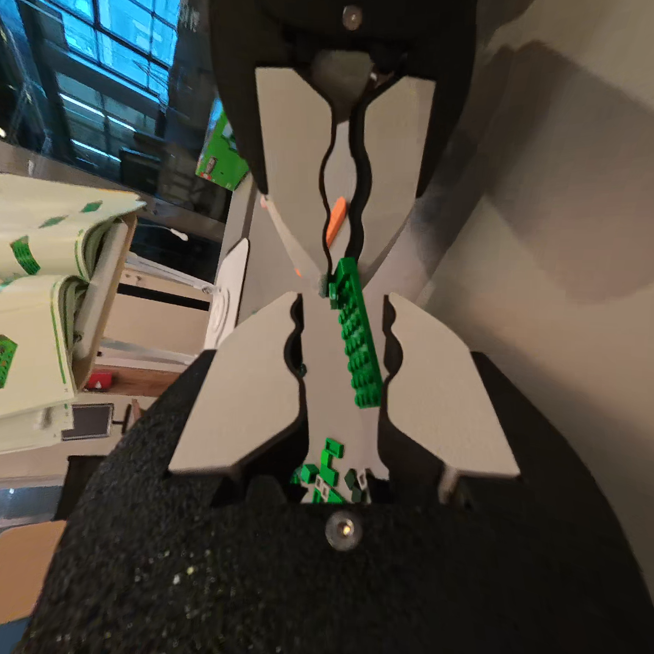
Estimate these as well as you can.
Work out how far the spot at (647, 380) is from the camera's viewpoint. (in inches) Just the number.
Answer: 3.2
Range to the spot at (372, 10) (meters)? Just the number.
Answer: 0.094
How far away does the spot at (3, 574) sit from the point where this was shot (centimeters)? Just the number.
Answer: 132.2
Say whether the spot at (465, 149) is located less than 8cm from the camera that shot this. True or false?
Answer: false
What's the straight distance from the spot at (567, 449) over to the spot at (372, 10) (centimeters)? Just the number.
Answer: 13.7
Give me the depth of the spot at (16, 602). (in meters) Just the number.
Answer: 1.337
